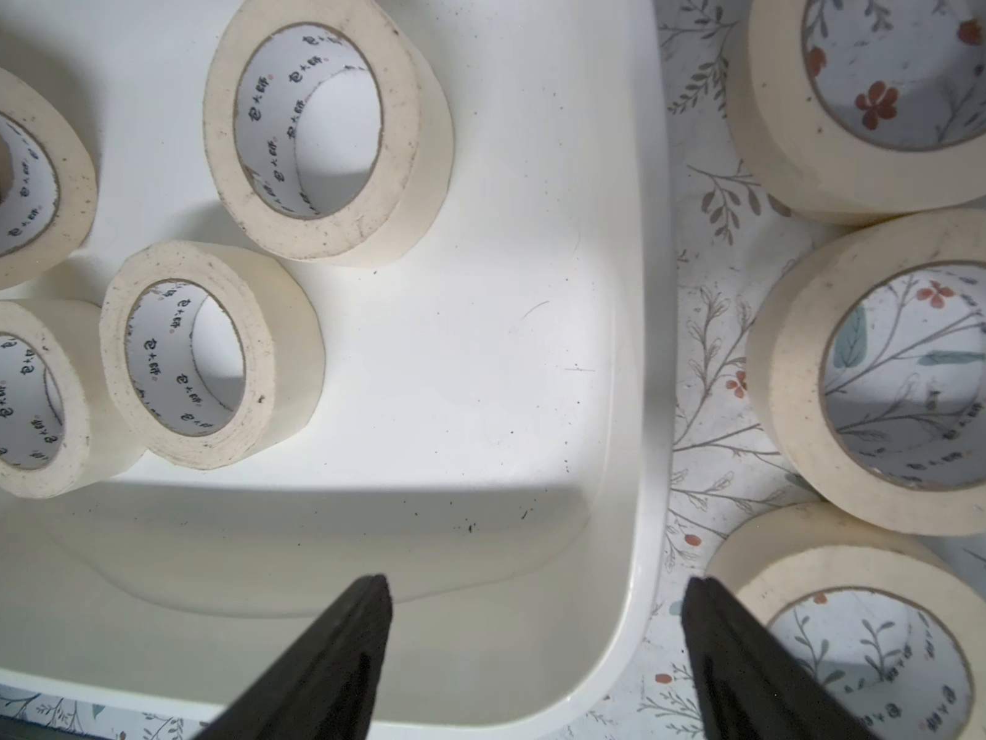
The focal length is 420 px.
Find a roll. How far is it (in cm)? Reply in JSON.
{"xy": [203, 430], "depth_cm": 24.1}
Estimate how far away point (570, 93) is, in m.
0.201
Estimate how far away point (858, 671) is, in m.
0.209
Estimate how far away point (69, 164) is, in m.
0.244
